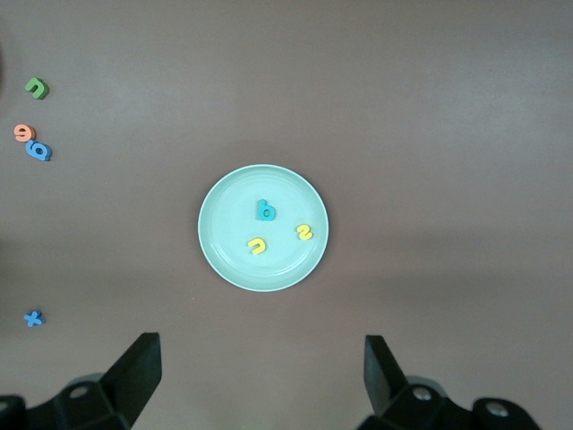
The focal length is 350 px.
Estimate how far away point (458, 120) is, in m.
0.523
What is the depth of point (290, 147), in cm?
53.1
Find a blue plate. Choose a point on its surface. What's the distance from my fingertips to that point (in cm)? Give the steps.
Where the fingertips would meet: at (265, 342), depth ≈ 16.4 cm
Blue plate: at (263, 202), depth ≈ 53.7 cm
Forward = object depth - fingertip depth = 53.7 - 16.4 = 37.3 cm
Right of the fingertips ≈ -2.8 cm
Down from the fingertips ≈ -8.2 cm
Straight-line distance = √(forward² + right² + down²) = √(37.3² + (-2.8)² + (-8.2)²) = 38.3 cm
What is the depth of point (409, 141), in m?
0.529
